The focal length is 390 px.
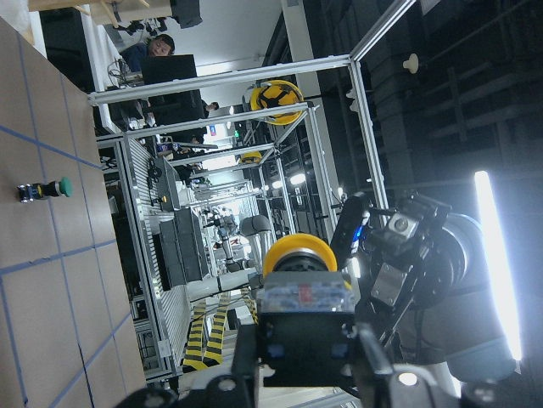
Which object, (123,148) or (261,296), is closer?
(261,296)

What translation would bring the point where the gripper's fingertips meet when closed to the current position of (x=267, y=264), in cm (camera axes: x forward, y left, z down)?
(2.2, 1.5, -3.0)

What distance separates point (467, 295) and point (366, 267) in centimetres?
14.8

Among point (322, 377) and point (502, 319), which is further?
point (502, 319)

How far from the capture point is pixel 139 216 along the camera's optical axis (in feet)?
6.098

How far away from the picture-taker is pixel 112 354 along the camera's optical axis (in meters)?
1.025

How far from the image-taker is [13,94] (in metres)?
0.743

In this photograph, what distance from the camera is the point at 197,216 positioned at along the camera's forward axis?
218.7cm

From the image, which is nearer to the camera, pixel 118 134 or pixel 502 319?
pixel 502 319

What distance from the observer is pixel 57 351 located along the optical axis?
71.8 centimetres

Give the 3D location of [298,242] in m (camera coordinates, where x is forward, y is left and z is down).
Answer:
(0.187, -0.012, 0.018)

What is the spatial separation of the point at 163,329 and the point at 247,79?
1193 mm

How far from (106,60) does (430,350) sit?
2246mm

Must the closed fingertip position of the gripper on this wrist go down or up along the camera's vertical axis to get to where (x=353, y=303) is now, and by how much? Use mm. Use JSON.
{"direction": "up", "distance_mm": 24}

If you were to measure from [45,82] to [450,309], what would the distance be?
0.984 m

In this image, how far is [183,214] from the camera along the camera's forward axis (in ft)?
6.771

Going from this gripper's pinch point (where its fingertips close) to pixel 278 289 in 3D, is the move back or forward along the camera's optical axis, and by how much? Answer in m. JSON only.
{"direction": "back", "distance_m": 0.019}

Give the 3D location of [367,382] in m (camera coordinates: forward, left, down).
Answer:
(0.114, -0.027, 0.051)

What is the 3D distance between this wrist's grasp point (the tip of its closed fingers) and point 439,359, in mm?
379

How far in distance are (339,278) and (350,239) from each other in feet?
0.873

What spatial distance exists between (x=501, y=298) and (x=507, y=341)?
0.048 m

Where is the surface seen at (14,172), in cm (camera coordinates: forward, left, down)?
(69.3, 45.7, -5.9)

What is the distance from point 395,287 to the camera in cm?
31.1

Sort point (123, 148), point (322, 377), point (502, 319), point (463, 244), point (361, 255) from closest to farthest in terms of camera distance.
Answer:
point (322, 377) < point (361, 255) < point (463, 244) < point (502, 319) < point (123, 148)

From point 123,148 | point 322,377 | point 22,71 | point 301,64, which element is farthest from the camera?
point 123,148

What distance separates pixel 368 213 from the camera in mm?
403

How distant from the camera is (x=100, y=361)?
3.023ft
